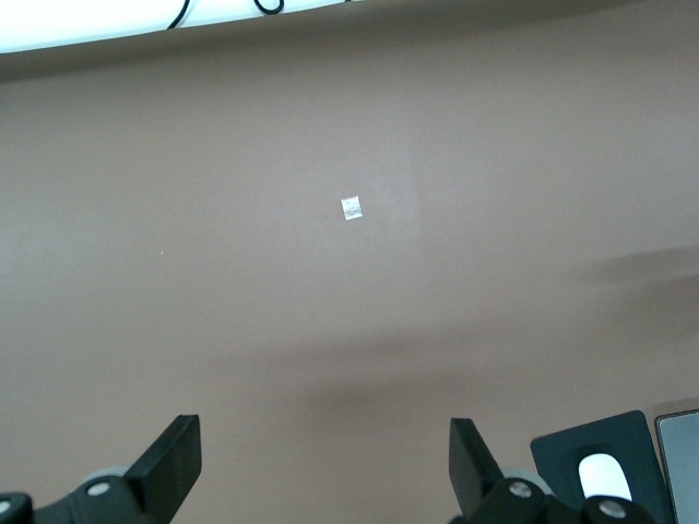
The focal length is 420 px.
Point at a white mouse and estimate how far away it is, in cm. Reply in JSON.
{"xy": [603, 475], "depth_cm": 57.3}
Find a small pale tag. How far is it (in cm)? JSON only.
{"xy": [350, 209], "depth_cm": 59.2}
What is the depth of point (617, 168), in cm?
57.2
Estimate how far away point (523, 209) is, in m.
0.58
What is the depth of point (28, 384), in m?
0.62
